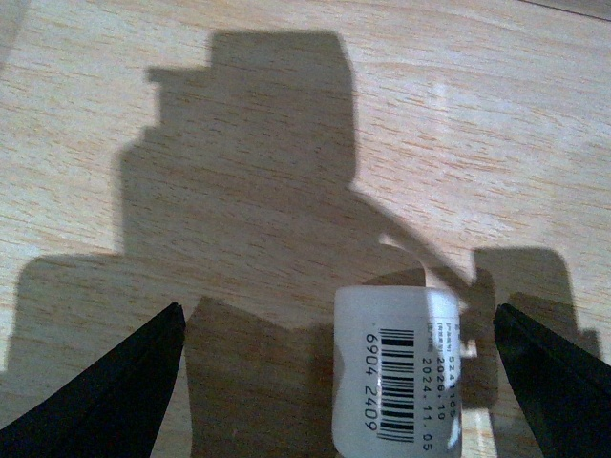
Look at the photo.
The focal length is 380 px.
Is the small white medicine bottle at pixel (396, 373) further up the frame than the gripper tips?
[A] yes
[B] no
B
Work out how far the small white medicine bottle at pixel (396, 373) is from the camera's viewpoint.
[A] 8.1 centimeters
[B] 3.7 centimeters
A
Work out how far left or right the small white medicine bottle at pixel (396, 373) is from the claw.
right: 1.2 centimeters
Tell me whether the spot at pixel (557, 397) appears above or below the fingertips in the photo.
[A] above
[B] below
B
